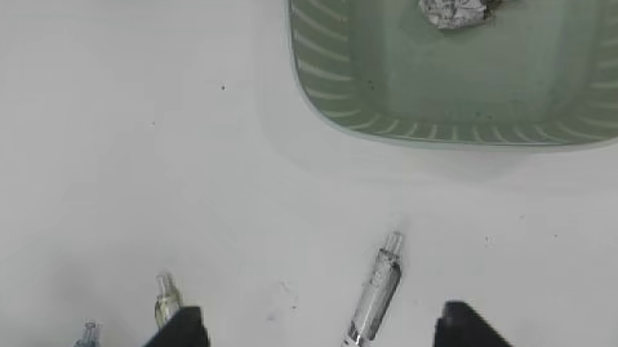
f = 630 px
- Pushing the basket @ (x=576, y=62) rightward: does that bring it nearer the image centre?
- no
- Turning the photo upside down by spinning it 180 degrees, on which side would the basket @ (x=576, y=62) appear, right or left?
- left
